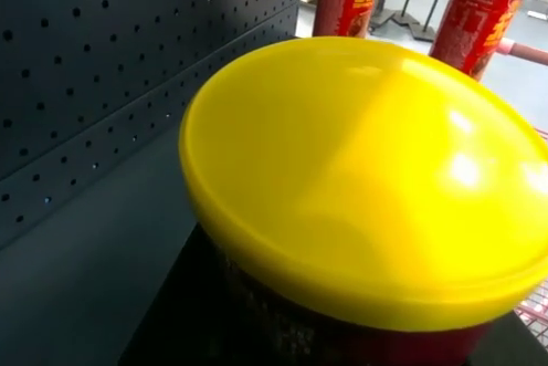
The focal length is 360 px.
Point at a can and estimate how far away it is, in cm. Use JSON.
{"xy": [350, 21], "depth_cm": 39.7}
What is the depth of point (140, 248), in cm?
28.4
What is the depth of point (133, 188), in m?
0.329
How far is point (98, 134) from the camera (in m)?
0.319
